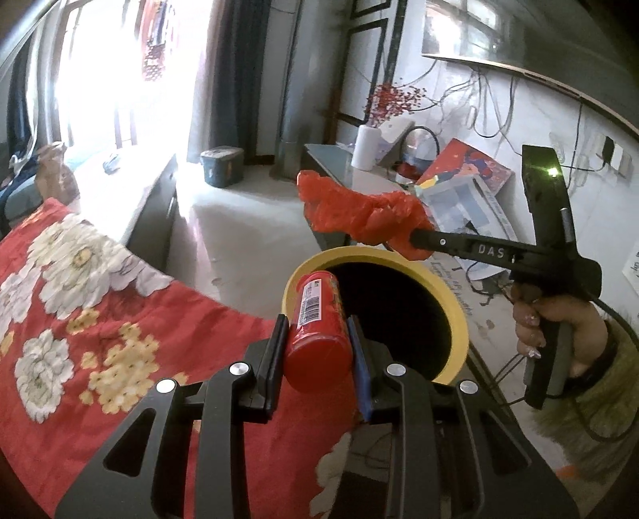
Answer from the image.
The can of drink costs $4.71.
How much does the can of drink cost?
$4.71

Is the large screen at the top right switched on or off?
It looks switched off

Check which of the spot at 269,279 and the spot at 367,254 is farther from the camera.
the spot at 269,279

Ranking the spot at 459,249 and the red cylindrical can near 317,319 by distance from the camera, which comes out farther?
the spot at 459,249

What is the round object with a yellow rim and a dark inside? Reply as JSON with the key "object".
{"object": "bin"}

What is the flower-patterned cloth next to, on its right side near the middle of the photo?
The flower-patterned cloth is next to a bin.

What's farther from the viewpoint: the spot at 122,145 or the yellow-rimmed bin near 455,302?
the spot at 122,145

